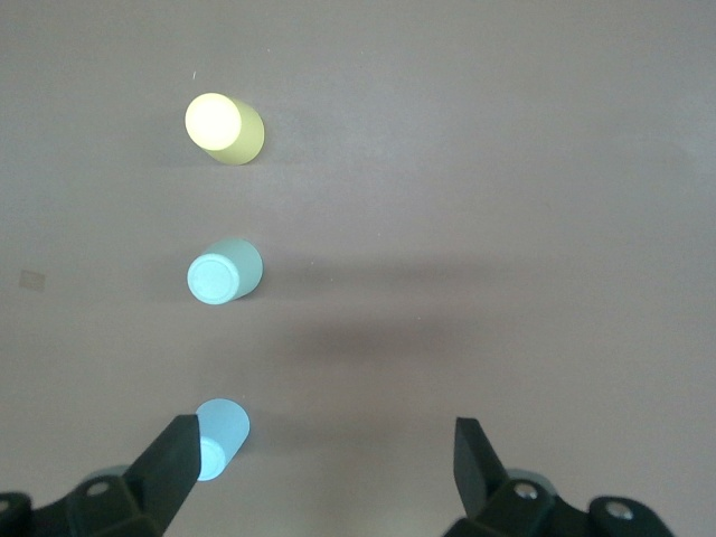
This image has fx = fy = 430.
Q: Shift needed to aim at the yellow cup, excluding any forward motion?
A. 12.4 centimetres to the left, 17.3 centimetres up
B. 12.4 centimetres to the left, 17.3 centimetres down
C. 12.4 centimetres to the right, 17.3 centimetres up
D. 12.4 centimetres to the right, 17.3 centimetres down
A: A. 12.4 centimetres to the left, 17.3 centimetres up
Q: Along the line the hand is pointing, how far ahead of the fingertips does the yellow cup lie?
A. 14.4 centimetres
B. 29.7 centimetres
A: B. 29.7 centimetres
